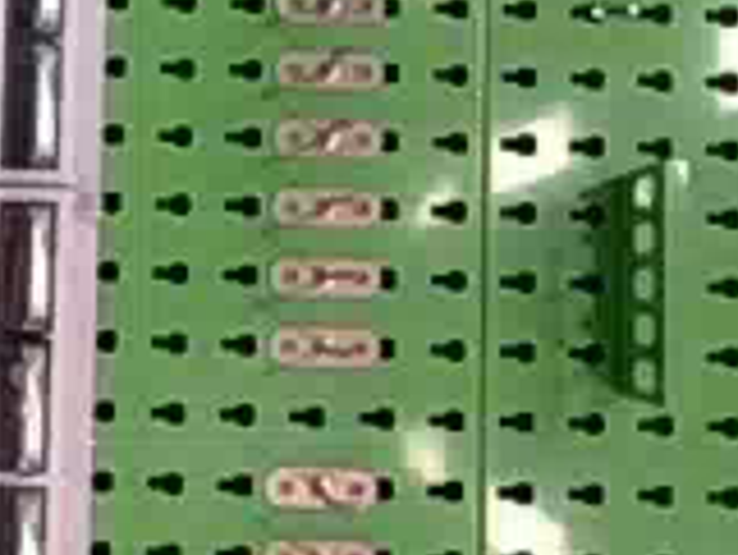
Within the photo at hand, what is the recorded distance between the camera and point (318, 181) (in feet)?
2.346

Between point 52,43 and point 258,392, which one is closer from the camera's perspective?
point 52,43

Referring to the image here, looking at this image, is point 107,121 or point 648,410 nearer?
point 107,121

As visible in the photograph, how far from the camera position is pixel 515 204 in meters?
0.739

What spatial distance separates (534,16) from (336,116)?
16.4 cm

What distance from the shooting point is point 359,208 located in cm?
71.9

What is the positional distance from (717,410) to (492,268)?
0.186 meters

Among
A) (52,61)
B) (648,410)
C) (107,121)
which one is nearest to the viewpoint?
(52,61)

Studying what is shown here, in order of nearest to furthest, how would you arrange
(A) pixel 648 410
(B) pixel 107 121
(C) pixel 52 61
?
(C) pixel 52 61
(B) pixel 107 121
(A) pixel 648 410

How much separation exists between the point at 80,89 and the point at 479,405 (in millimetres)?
354

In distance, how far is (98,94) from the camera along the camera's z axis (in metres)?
0.656

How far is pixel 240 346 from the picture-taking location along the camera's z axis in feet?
2.359

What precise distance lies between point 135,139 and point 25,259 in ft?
0.614

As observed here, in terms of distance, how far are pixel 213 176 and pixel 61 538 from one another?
0.273 meters

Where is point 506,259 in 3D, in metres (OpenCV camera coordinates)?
(0.094, -0.014, 0.735)

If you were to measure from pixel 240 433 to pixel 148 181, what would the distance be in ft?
0.627

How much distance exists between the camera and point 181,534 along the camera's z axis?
0.692 metres

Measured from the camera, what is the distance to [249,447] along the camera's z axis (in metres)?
0.702

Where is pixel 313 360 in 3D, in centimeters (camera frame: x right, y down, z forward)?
(-4.1, 5.8, 71.0)

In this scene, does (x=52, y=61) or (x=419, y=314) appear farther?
(x=419, y=314)

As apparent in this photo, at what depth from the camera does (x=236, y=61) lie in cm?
70.8

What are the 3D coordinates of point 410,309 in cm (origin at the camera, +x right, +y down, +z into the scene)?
(2.6, 2.2, 72.3)

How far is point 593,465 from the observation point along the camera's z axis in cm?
74.0
